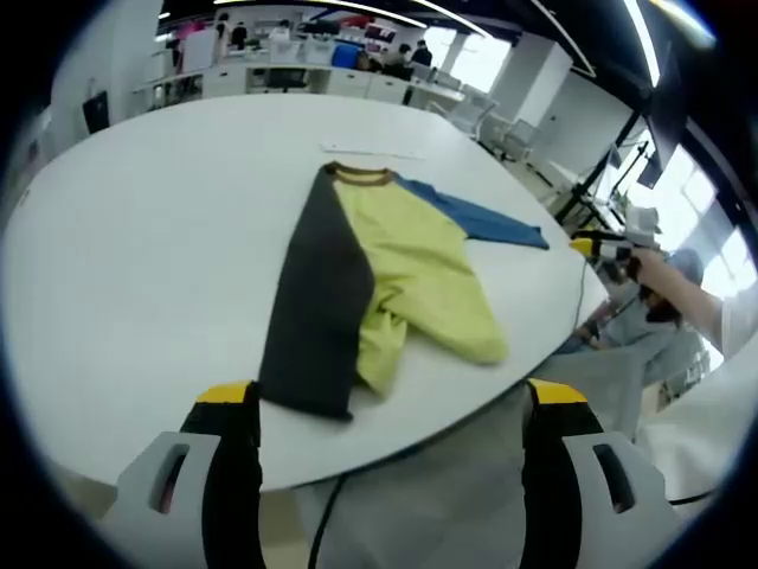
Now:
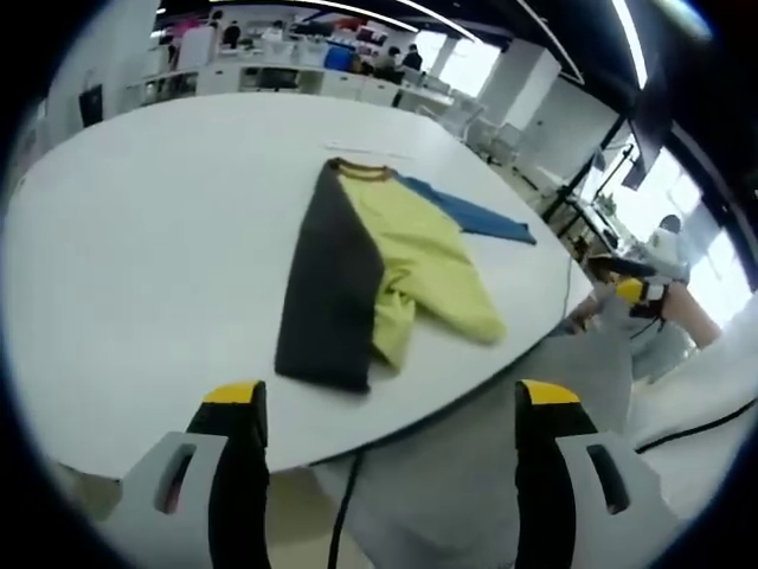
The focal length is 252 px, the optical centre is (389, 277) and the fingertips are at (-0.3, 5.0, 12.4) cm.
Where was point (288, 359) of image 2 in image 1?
[270, 382]
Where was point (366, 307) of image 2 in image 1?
[352, 331]
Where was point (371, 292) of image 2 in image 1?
[358, 313]
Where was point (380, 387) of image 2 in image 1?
[365, 414]
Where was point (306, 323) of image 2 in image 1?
[289, 345]
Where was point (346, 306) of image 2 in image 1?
[331, 328]
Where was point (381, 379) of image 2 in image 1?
[366, 406]
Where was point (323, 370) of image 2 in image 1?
[304, 397]
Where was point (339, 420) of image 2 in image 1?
[319, 447]
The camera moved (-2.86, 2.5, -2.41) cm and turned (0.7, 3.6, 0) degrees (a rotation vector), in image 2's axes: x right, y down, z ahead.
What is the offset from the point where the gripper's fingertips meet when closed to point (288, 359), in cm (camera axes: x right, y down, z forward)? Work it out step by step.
In image 1: (270, 382)
Lens distortion: too large to triangulate
Depth by eye ≈ 21.9 cm
Right of the camera ≈ -9.7 cm
Down from the camera ≈ 7.8 cm
Offset = (right, down, depth) - fingertips = (-9.7, 7.8, 21.9) - (-0.3, 5.0, 12.4) = (-9.4, 2.8, 9.5) cm
Is that point where the fingertips would close? no
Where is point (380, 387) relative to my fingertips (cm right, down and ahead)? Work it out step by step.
In image 1: (365, 414)
Lens distortion: too large to triangulate
Depth by eye ≈ 24.4 cm
Right of the camera ≈ -0.9 cm
Down from the camera ≈ 11.3 cm
Offset = (right, down, depth) - fingertips = (-0.9, 11.3, 24.4) - (-0.3, 5.0, 12.4) = (-0.6, 6.3, 12.0) cm
Is that point where the fingertips would close? no
